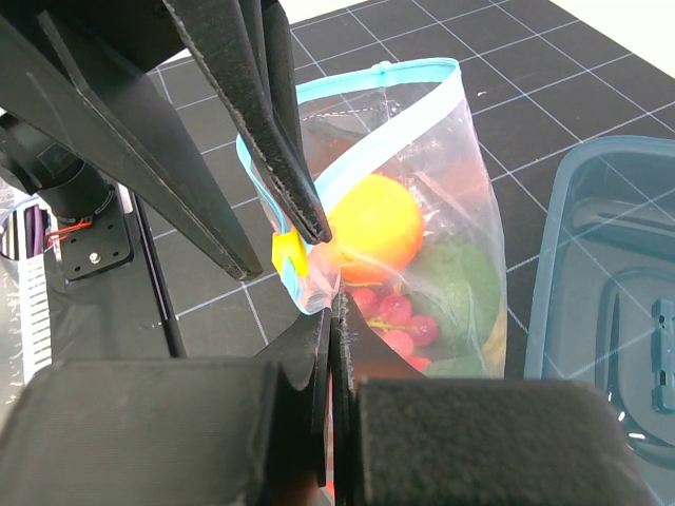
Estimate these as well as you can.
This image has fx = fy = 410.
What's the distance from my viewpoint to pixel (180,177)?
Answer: Approx. 4.2 in.
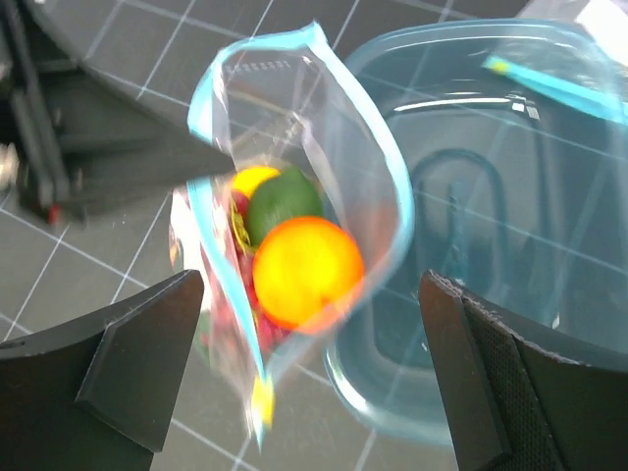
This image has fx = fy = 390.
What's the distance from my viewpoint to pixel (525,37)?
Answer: Approx. 16.0 in.
